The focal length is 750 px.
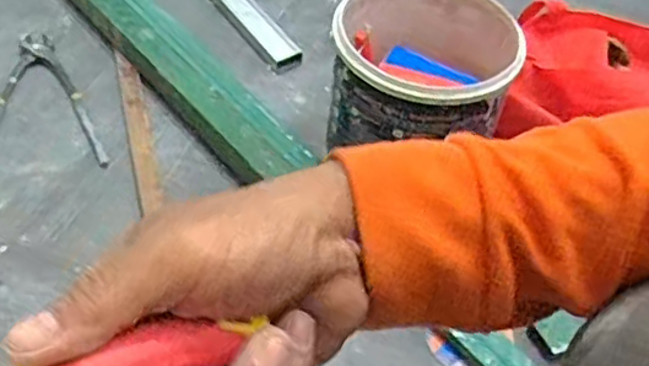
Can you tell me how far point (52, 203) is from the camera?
0.79 m

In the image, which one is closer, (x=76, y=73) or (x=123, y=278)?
(x=123, y=278)

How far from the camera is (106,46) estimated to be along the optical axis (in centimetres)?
94.5

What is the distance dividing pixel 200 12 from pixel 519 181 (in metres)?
0.82

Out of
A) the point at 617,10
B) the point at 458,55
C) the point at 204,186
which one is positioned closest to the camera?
the point at 204,186

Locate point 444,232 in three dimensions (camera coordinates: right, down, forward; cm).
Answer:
(4.5, 1.9, 28.3)

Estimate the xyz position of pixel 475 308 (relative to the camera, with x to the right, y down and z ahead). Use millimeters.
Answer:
(62, 51, 308)

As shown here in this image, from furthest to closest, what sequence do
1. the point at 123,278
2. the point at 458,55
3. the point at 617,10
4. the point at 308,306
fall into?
the point at 617,10 > the point at 458,55 > the point at 308,306 > the point at 123,278

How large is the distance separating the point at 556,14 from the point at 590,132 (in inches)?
24.50

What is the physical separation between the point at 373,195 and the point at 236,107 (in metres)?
0.58

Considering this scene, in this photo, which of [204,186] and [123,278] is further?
[204,186]

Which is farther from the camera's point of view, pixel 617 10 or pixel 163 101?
pixel 617 10

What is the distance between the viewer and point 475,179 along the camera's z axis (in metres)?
0.28

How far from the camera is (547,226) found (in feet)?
0.94

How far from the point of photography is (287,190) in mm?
267

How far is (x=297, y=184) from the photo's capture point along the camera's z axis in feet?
0.89

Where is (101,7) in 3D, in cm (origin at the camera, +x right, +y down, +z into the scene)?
(-28.1, -22.0, 93.4)

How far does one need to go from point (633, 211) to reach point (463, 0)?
0.53 metres

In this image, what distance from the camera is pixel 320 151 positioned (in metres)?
0.85

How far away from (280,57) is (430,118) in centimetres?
30.5

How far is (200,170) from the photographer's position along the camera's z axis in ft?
2.71

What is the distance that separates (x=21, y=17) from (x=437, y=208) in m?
0.86

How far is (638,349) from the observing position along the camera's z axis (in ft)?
0.89
